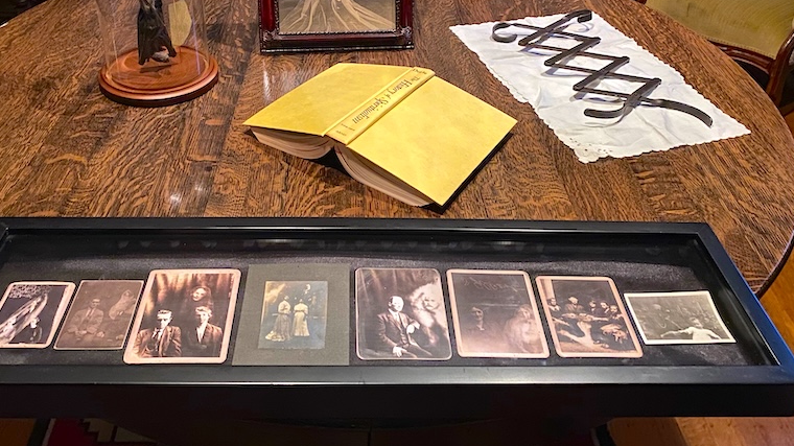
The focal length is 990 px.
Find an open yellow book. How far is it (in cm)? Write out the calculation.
Location: (388, 127)
Edges: (246, 121), (496, 144)
Span in the image = √((496 − 246)² + (144 − 121)²) = 251 px
True span ≈ 30.9 cm
Distance = focal length × true span ÷ span in the image = 990 × 30.9 ÷ 251 = 121.9 cm
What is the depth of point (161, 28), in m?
1.37
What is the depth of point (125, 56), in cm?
140.7
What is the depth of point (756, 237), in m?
1.10
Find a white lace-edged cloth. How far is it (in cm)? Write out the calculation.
Location: (574, 104)
Edges: (450, 27), (747, 134)
Span in the image = √((747 − 450)² + (134 − 27)²) = 316 px
True span ≈ 42.2 cm
Distance = focal length × true span ÷ span in the image = 990 × 42.2 ÷ 316 = 132.2 cm
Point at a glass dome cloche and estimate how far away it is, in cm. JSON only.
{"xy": [150, 23], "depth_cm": 135.9}
